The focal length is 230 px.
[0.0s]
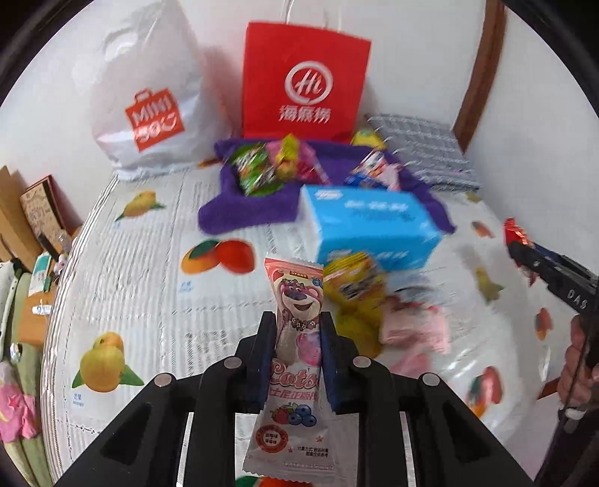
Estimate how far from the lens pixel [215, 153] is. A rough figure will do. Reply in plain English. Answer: The distance between the camera and pixel [215, 153] comes out to 37cm.
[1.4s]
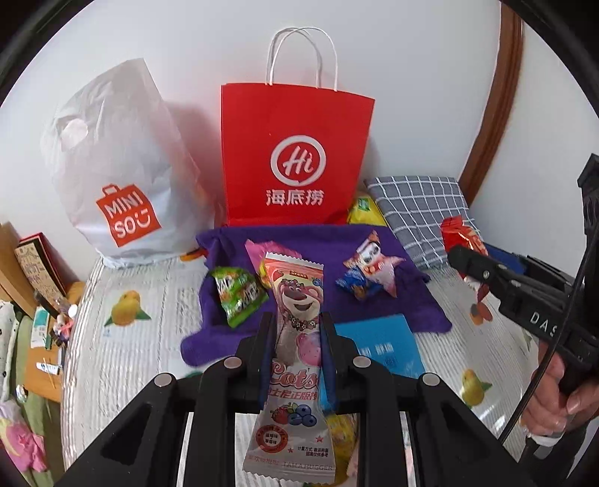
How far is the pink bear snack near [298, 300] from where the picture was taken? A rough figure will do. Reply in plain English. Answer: Measured from the camera, the pink bear snack near [298, 300] is 12cm away.
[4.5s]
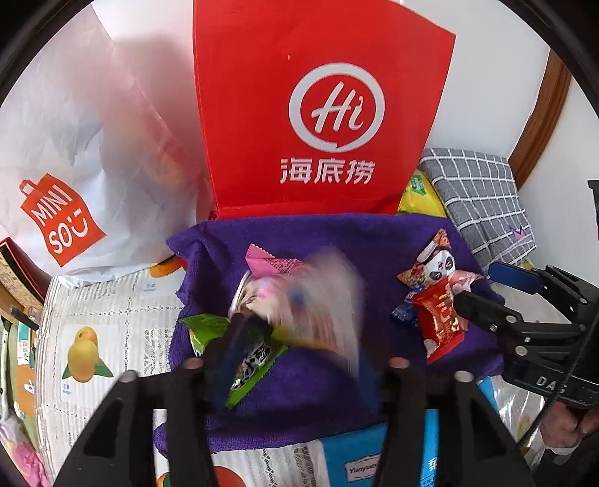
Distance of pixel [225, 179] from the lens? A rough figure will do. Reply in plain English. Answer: Pixel [225, 179] sits 20cm from the camera.
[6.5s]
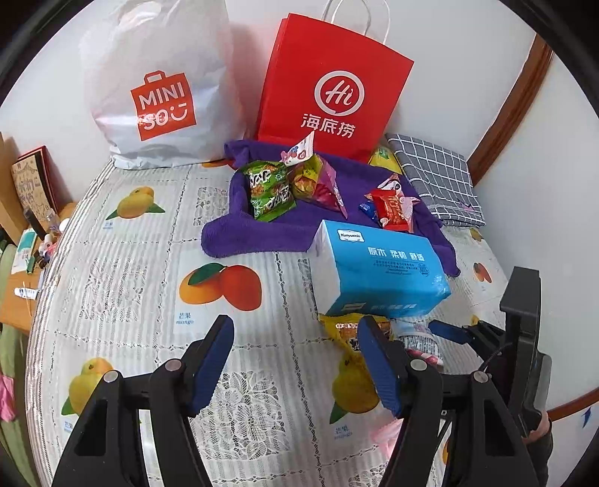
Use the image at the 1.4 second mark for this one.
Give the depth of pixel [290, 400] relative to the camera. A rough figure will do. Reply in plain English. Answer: The distance from the camera to pixel [290, 400] is 8cm.
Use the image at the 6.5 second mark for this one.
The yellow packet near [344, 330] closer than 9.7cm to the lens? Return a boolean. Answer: False
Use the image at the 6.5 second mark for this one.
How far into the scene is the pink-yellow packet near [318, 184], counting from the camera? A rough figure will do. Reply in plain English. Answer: The photo places the pink-yellow packet near [318, 184] at a depth of 29cm.
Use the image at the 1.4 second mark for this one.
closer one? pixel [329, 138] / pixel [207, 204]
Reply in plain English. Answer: Between pixel [329, 138] and pixel [207, 204], the one closer to the camera is pixel [329, 138].
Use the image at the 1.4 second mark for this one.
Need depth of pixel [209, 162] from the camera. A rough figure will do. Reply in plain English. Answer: The depth of pixel [209, 162] is 39cm.
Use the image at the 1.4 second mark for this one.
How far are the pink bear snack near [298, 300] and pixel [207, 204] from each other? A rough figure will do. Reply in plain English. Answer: Measured point to point, the pink bear snack near [298, 300] and pixel [207, 204] are 31cm apart.
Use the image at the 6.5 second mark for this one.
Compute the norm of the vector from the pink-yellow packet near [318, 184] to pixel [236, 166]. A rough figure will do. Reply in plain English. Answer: Between the pink-yellow packet near [318, 184] and pixel [236, 166], the distance is 12cm.
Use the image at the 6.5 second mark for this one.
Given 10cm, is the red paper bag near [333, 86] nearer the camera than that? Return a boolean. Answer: False
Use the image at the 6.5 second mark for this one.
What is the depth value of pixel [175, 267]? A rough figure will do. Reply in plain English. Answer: Pixel [175, 267] sits 22cm from the camera.
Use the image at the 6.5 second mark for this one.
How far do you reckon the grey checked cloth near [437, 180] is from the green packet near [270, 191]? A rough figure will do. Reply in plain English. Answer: The distance of the grey checked cloth near [437, 180] from the green packet near [270, 191] is about 45cm.
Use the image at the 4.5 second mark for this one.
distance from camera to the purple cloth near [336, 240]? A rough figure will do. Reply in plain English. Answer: The purple cloth near [336, 240] appears at a camera distance of 26cm.
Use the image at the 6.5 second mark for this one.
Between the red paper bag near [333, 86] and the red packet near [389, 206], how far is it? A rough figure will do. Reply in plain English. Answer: Between the red packet near [389, 206] and the red paper bag near [333, 86], the distance is 21cm.
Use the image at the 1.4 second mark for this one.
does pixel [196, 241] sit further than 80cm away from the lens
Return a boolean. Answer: False
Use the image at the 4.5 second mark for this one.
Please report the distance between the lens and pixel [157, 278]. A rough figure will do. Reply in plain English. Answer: From where the picture was taken, pixel [157, 278] is about 22cm away.
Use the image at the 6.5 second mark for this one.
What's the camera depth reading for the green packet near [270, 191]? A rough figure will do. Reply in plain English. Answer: The depth of the green packet near [270, 191] is 26cm.
